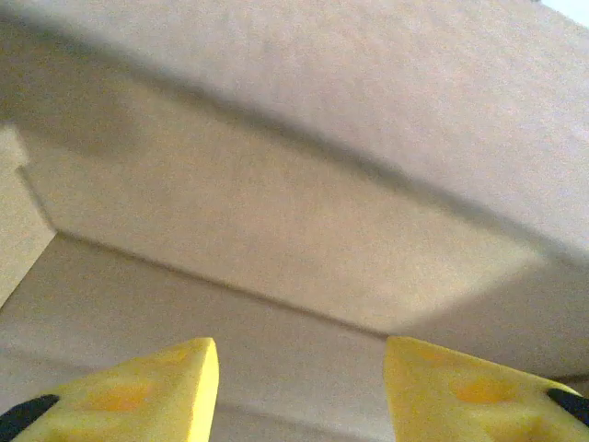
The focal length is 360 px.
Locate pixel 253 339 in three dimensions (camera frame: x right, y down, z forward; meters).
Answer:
(-0.020, 0.057, 0.173)

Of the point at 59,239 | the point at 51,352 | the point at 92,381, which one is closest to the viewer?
the point at 92,381

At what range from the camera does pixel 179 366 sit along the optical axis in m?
0.07

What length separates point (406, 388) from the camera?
3.04 inches

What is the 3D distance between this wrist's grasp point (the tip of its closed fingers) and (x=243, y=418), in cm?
8.3

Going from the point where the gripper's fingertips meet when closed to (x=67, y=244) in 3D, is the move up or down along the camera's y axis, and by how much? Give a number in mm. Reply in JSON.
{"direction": "up", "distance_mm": 24}

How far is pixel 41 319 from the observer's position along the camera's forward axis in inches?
5.84

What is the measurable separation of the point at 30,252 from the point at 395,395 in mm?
158

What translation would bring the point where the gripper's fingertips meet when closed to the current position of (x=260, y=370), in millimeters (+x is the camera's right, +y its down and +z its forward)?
(-17, 34, 73)

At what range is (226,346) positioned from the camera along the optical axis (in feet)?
0.55

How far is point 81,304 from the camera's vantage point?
6.13 inches

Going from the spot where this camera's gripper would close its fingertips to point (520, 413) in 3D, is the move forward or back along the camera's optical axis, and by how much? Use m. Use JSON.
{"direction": "back", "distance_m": 0.036}

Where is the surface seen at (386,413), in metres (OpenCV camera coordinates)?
(0.045, 0.095, 0.176)

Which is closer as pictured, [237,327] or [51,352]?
[51,352]

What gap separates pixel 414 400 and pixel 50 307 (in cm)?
15.0

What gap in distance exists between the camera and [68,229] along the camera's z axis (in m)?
0.16

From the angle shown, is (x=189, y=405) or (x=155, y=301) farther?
(x=155, y=301)

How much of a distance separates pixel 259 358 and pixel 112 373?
0.10 m

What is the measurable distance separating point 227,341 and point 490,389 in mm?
123

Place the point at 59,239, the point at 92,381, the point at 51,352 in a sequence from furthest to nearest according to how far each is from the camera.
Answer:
the point at 59,239, the point at 51,352, the point at 92,381

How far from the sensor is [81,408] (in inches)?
2.38

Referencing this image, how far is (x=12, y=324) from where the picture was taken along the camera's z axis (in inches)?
5.68

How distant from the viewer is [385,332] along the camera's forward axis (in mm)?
197

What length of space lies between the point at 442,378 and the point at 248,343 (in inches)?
4.63

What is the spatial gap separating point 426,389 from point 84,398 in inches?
2.42

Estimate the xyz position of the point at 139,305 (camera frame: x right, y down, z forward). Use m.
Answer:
(-0.070, 0.038, 0.163)

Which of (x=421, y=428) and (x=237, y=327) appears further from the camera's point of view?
(x=237, y=327)
